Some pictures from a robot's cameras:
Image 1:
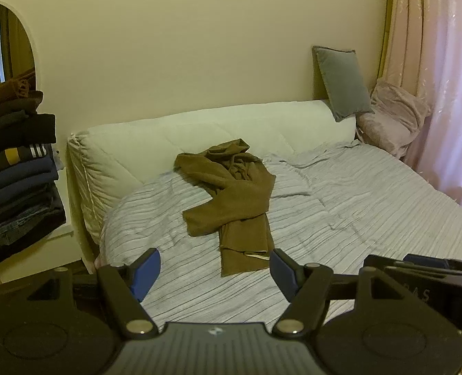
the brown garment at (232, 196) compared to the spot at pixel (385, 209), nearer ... The brown garment at (232, 196).
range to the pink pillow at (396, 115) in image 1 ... 51.8 inches.
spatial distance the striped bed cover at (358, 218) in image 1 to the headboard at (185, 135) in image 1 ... 26.1 inches.
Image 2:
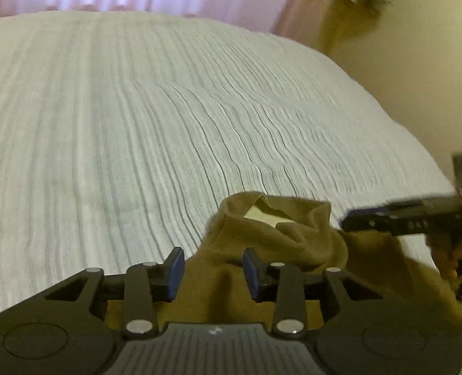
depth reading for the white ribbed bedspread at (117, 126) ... 9.8 inches.
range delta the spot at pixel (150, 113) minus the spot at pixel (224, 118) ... -2.0 inches.
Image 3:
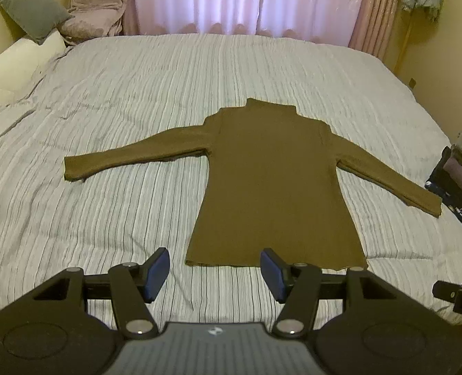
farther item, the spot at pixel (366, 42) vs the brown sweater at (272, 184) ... The spot at pixel (366, 42).
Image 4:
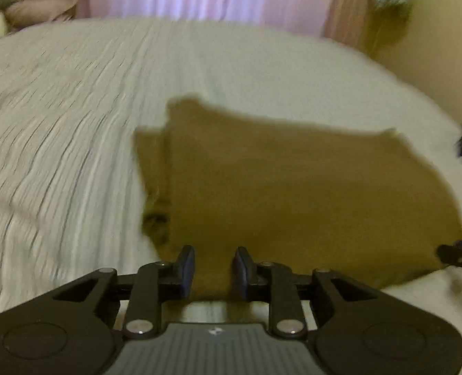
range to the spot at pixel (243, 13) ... 56.3 inches.
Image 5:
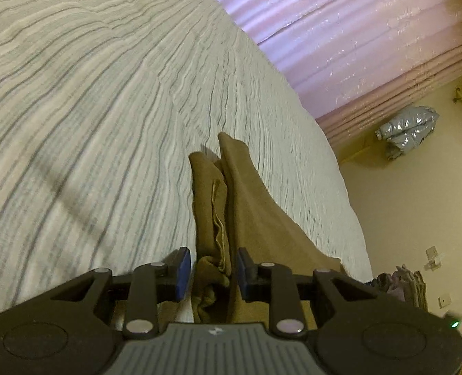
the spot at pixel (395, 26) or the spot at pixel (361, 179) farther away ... The spot at pixel (361, 179).
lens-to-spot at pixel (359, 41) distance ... 57.3 inches.
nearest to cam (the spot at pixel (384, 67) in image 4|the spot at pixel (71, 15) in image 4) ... The spot at pixel (71, 15) in image 4.
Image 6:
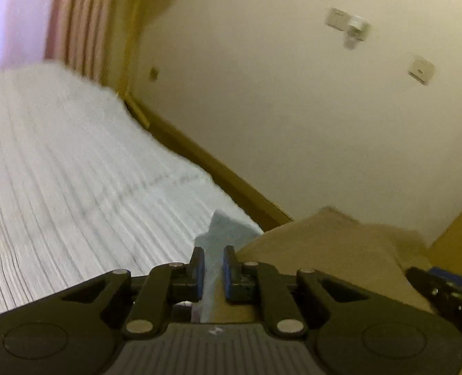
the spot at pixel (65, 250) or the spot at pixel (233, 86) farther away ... The spot at pixel (233, 86).
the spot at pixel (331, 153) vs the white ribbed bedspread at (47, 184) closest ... The white ribbed bedspread at (47, 184).
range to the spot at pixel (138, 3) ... 46.1 inches.
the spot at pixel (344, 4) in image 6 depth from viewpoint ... 31.7 inches.
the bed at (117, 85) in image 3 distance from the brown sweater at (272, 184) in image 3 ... 28.4 inches.
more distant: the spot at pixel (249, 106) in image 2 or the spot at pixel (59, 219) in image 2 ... The spot at pixel (249, 106) in image 2.
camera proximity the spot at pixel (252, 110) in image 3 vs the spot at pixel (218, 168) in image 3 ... The spot at pixel (218, 168) in image 3.
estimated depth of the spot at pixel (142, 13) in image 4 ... 48.8 inches.
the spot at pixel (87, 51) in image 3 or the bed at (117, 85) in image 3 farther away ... The spot at pixel (87, 51) in image 3.
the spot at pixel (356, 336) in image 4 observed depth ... 2.0 inches.
